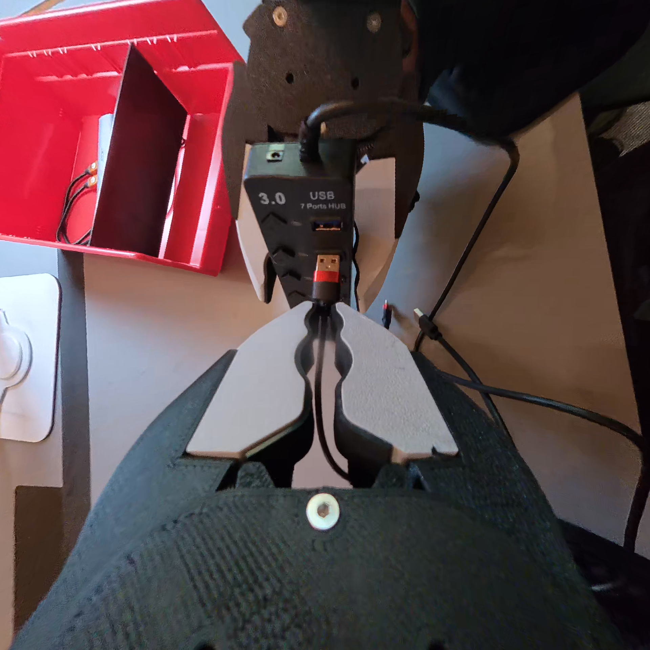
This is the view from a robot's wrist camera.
Looking through the camera, the black USB hub @ (306, 225) is about 12.3 cm away.
The z-distance from the camera to the red bin @ (116, 141) is 25.8 cm.
The estimated distance from the empty blue port @ (327, 224) to the black USB hub @ (306, 225) is 1.0 cm.
The camera is separated from the table @ (169, 351) by 32.2 cm.
The camera's distance to the spot at pixel (538, 93) comes out to 22.0 cm.
Along the camera's viewing axis, the empty blue port @ (327, 224) is 12.1 cm out.
Looking through the camera, the spot at pixel (77, 143) is about 37.4 cm away.
